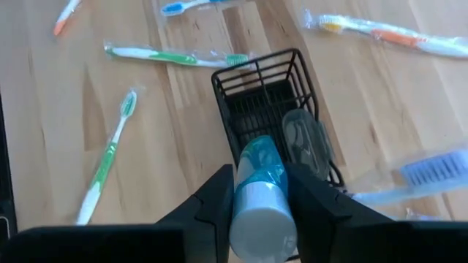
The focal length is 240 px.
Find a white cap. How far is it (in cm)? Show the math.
Location: (262, 232)
Edges: (232, 222), (293, 222)
Size in pixels = 293 - 232 = 61 px
Real size: about 1.9 cm
Distance from the camera = focal length * real size / size in pixels = 240 * 1.9 / 61 = 7.5 cm
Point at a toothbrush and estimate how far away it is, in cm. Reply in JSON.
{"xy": [129, 103], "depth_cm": 28.5}
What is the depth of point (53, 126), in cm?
30.2
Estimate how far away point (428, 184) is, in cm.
11.5
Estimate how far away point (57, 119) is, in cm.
30.3
